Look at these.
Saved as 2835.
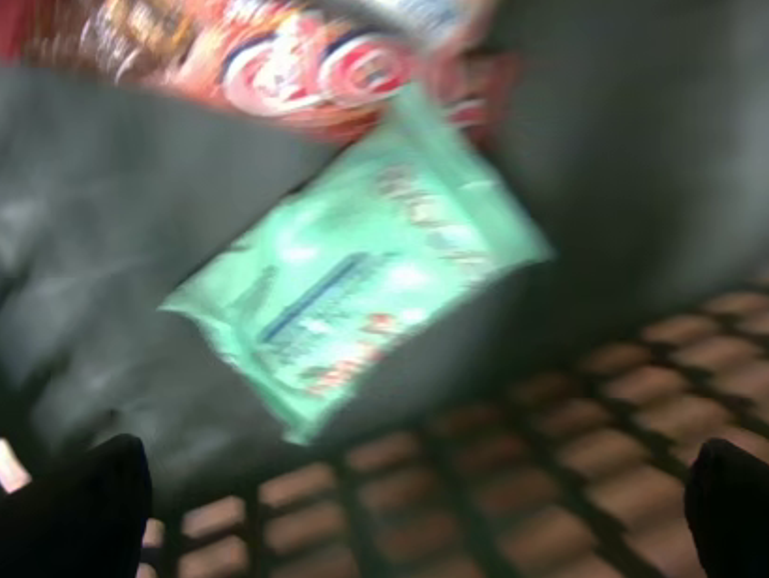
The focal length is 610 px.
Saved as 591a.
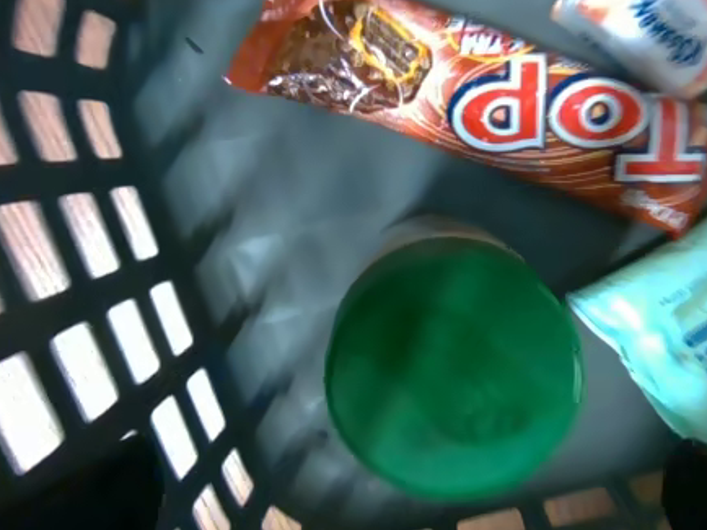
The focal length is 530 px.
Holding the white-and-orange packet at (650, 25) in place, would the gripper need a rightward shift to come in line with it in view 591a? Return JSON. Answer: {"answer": true}
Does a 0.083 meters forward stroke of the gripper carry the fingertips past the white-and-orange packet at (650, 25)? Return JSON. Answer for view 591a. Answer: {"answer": false}
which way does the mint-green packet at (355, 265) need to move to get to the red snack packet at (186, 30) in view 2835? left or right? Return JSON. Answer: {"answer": "left"}
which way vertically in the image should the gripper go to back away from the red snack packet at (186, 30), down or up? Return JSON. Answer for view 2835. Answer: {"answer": "down"}
